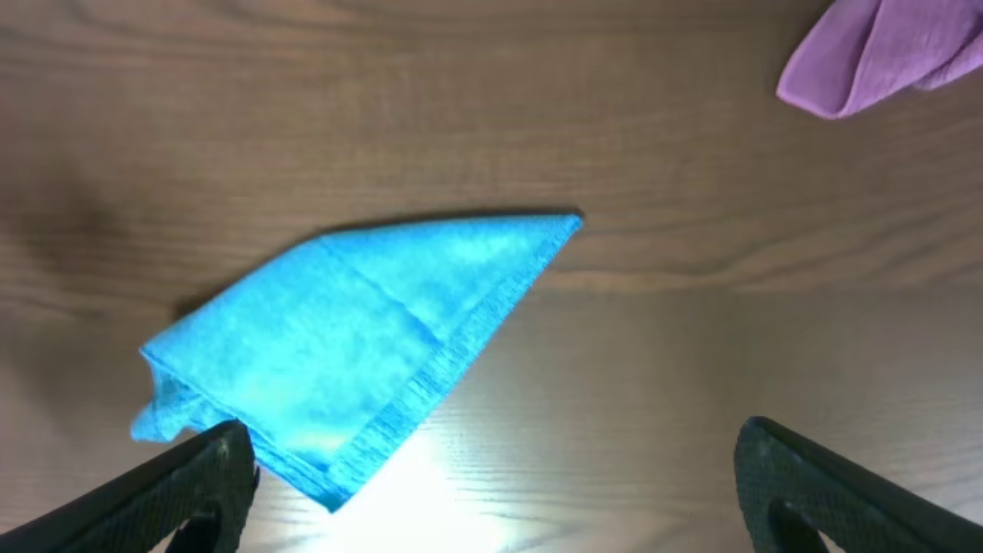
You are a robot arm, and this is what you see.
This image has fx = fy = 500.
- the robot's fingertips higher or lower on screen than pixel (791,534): higher
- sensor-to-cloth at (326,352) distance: 15 inches
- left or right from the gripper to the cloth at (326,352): left
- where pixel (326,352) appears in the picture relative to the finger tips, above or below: above
